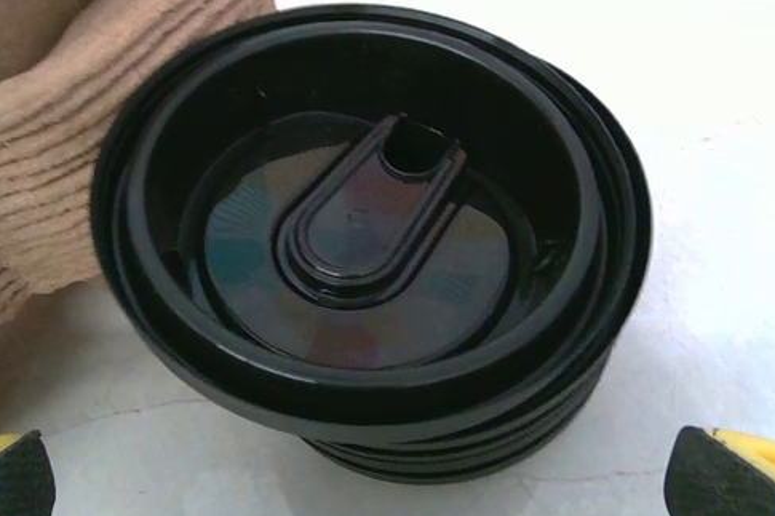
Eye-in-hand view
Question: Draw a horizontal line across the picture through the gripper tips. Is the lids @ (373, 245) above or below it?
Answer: Above.

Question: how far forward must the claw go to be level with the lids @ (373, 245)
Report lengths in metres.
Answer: Approximately 0.036 metres.

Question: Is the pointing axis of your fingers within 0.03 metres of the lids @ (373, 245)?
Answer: yes

